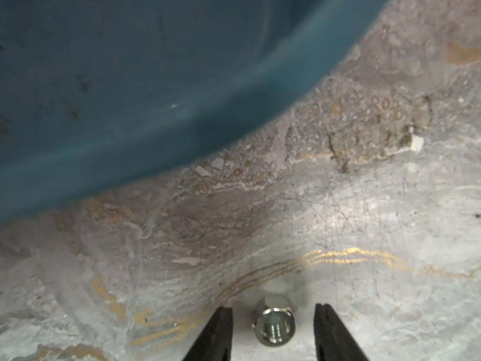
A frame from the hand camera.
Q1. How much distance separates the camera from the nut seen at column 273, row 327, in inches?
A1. ~4.1 in.

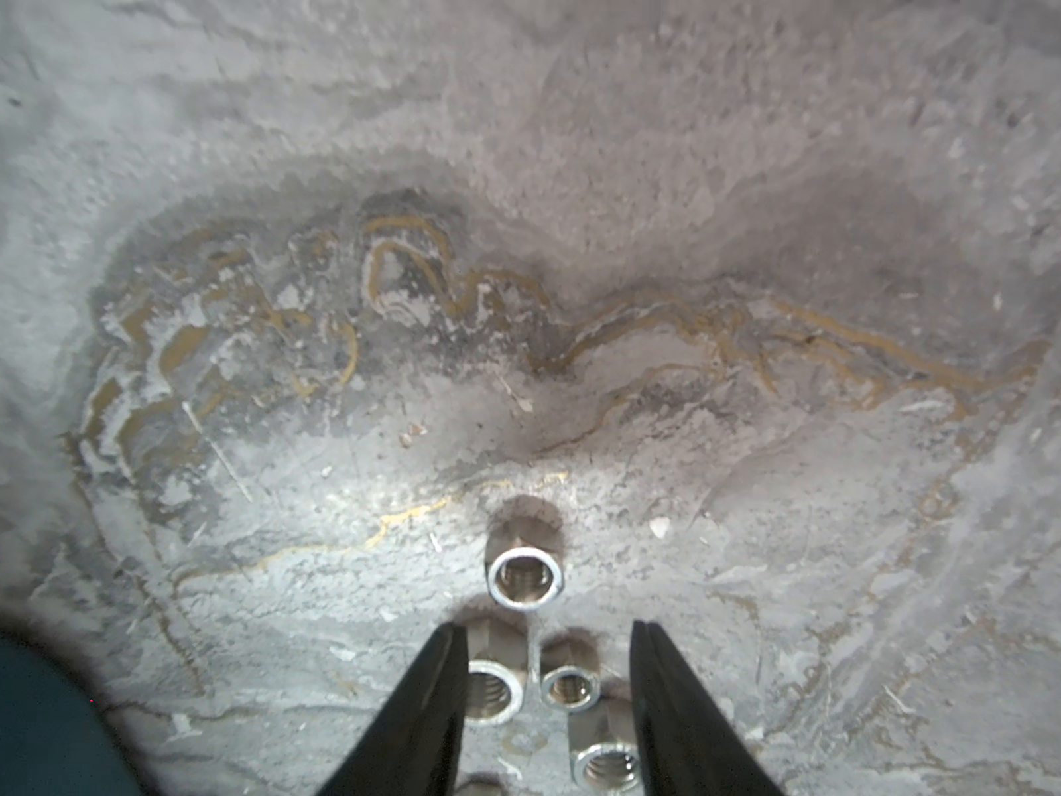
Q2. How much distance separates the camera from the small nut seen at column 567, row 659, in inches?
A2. ~4.8 in.

